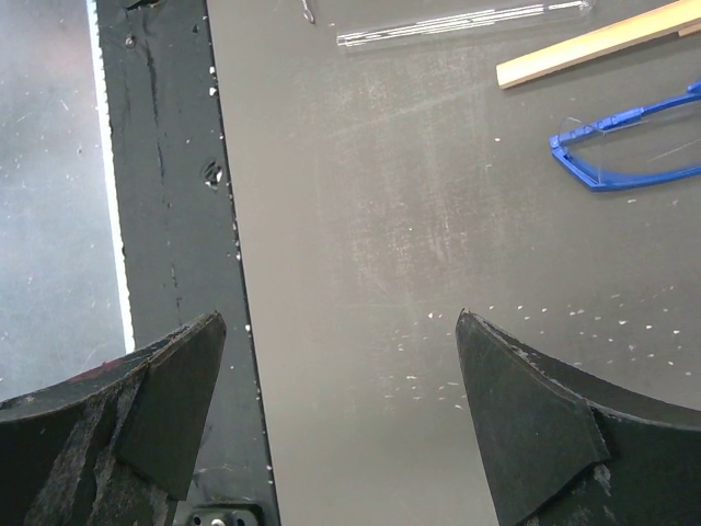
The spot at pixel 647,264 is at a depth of 22.1 cm.
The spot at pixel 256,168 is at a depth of 31.7 cm.
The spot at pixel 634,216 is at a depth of 22.4 cm.
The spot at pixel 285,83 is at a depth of 30.9 cm.
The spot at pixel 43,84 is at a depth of 41.0 cm.
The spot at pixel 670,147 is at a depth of 21.7 cm.
